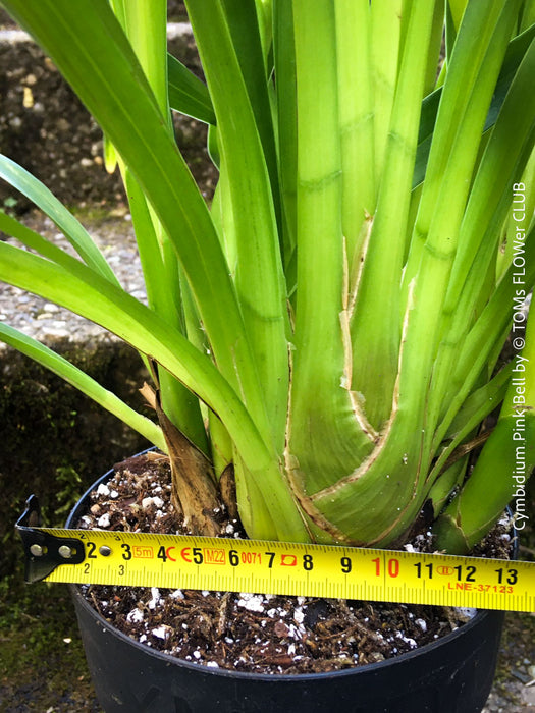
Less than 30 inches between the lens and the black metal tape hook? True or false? True
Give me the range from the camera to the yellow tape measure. Roughly 12 inches
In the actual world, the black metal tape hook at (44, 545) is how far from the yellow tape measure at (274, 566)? Roughly 3 inches
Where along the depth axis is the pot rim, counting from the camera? Roughly 11 inches
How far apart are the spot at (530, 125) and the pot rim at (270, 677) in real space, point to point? Roughly 6 inches
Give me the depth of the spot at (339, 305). Roughly 11 inches
